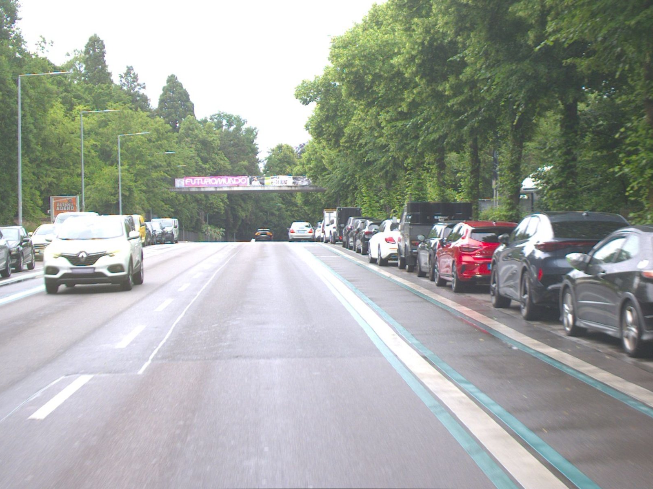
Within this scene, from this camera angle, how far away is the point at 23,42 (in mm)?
76816

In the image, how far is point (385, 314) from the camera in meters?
21.3

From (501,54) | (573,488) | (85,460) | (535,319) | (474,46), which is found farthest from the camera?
(474,46)

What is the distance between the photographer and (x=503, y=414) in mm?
10918

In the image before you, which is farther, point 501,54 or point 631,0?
point 501,54

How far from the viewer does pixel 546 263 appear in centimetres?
1992

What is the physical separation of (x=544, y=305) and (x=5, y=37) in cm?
5919

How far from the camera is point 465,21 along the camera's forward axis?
3333cm

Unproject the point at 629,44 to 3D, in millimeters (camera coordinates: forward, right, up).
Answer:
(27618, 5991, 3939)

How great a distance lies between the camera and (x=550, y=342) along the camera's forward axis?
16.8 meters

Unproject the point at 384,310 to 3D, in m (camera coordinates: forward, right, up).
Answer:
(22.22, 0.92, -1.04)

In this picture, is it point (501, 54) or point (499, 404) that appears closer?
point (499, 404)

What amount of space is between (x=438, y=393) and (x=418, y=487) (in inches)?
171

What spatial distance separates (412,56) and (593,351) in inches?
999

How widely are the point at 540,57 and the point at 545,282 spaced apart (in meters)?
15.0

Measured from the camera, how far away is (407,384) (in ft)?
42.1

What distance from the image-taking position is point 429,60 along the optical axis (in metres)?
39.9

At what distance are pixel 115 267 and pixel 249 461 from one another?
829 inches

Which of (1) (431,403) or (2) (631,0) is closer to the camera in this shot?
(1) (431,403)

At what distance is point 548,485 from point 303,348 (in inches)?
340

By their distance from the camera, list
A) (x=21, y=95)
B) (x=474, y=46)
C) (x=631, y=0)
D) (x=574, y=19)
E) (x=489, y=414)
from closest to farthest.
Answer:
(x=489, y=414), (x=631, y=0), (x=574, y=19), (x=474, y=46), (x=21, y=95)

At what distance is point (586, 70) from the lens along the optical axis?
33413 millimetres

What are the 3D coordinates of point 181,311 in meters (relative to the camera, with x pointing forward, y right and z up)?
(22.09, -2.30, -1.05)
